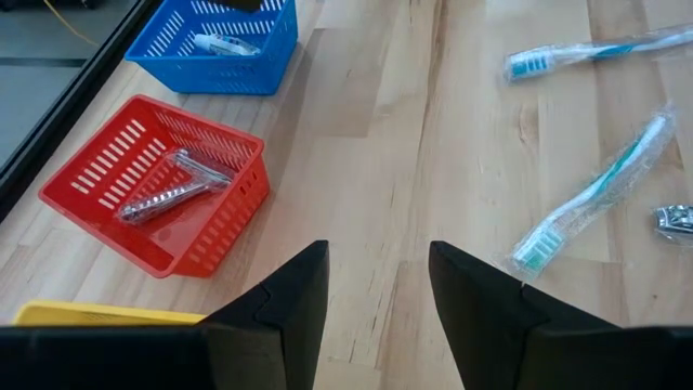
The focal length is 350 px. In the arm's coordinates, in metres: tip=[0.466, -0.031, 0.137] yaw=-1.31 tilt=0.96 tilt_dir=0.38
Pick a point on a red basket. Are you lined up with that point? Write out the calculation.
Red basket: pixel (162, 185)
Spot straight below the gripper: (401, 350)
Offset right in the image ≈ -0.206 m
Offset up in the image ≈ 0.146 m
Image right, in the arm's axes = (cos(yaw), sin(yaw)) = (cos(-1.31), sin(-1.31)) = (0.258, -0.966)
Image up, in the arm's axes = (-sin(yaw), cos(yaw)) = (0.966, 0.258)
Move = offset right * image right + offset up * image up = -0.206 * (0.258, -0.966) + 0.146 * (0.966, 0.258) = (0.088, 0.237) m
Target = tip + move = (0.466, -0.031) + (0.088, 0.237) = (0.554, 0.206) m
Distance to move = sqrt(0.088^2 + 0.237^2) = 0.253 m
Lined up (within 0.02 m)? 0.253 >= 0.02, so no
